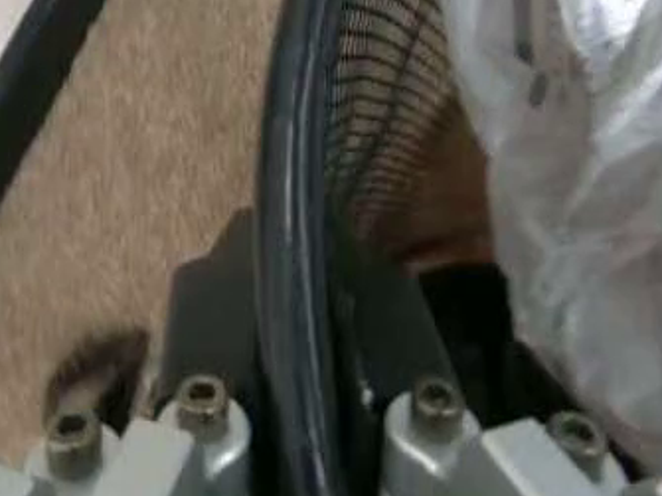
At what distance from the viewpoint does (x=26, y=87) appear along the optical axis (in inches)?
13.37

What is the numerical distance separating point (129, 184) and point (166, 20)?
0.085 metres

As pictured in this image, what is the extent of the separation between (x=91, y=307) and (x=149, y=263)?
3.7 centimetres

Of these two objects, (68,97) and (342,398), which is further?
(68,97)

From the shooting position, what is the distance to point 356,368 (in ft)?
0.322

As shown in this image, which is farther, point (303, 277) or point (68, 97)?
point (68, 97)

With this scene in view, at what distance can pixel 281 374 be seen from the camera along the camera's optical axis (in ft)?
0.304

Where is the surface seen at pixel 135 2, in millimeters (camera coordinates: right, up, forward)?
(-123, 116, 391)

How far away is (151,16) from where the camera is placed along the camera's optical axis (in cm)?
39.0

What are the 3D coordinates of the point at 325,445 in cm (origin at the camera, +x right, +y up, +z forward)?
(-0.1, -2.1, 9.0)

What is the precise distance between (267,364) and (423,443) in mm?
23

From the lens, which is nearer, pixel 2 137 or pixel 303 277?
pixel 303 277

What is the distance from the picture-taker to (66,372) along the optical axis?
0.335 metres

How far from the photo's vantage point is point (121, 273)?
353 mm

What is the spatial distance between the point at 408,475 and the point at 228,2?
1.154 feet

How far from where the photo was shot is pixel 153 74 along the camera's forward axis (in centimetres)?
38.3

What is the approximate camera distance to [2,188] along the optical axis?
1.148ft

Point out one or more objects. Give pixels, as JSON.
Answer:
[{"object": "trash bin", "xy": [358, 91]}]
